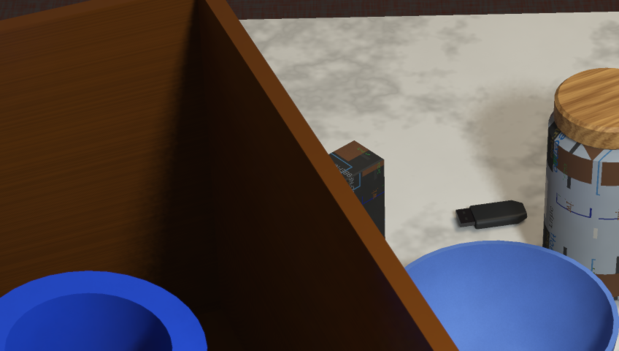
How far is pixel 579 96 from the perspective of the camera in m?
1.11

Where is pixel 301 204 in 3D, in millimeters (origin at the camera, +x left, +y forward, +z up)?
(4, 944, -13)

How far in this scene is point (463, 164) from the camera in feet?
4.18

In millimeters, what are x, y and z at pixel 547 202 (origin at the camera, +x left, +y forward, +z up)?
(-135, 1148, -15)

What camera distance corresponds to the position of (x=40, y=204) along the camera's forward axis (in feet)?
3.53

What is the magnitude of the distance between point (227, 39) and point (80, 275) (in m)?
0.14

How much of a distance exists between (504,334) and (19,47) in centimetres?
32.0

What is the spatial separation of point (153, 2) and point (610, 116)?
10.14 inches

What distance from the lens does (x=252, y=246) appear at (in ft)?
3.46

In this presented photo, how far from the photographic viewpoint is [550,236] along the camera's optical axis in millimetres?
1154

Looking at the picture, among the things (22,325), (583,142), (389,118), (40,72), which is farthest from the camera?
(389,118)

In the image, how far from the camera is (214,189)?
110.8cm

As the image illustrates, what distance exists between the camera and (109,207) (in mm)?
1095

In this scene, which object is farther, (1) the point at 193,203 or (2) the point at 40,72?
(1) the point at 193,203

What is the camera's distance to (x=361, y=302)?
0.89m

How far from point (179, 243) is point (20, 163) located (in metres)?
0.11

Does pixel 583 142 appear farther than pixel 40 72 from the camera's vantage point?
Yes

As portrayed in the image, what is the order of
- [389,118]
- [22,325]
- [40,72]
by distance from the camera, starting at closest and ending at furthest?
1. [22,325]
2. [40,72]
3. [389,118]

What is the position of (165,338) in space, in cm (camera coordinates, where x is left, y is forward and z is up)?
(6.7, 94.0, -7.5)

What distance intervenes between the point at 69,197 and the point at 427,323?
317 mm

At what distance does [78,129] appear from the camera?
3.473ft

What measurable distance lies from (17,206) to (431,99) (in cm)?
35.7
